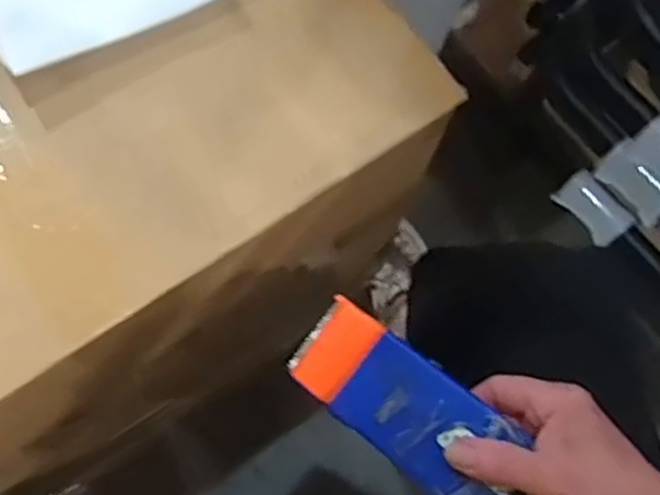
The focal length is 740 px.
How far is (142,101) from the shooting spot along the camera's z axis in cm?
43.7

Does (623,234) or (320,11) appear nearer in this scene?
(320,11)

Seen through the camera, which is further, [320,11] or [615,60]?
[615,60]

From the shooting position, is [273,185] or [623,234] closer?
[273,185]

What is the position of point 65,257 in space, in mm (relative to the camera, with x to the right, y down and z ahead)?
(-150, 6, 403)

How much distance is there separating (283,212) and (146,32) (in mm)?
145

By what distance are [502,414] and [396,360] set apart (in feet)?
0.208

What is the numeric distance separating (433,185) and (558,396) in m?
0.678

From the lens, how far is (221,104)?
439 millimetres

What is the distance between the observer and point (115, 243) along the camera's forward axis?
1.344ft

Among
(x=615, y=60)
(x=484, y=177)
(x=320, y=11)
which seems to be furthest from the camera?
(x=484, y=177)

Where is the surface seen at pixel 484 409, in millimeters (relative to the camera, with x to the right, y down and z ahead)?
(81, 87, 409)

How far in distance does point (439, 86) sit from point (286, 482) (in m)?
0.588

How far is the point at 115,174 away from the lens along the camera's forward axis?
42.3cm

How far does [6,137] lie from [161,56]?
0.105 m

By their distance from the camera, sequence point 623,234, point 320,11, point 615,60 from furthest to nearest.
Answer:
point 623,234
point 615,60
point 320,11

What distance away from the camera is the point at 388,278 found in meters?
0.929

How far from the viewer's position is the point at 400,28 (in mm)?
463

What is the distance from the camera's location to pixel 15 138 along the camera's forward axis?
42.3cm

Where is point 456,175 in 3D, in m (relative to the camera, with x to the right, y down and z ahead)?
(0.166, -0.097, 1.036)

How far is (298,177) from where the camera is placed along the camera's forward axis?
42.4 cm

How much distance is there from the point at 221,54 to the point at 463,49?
0.605 m

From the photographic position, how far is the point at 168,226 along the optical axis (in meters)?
0.415
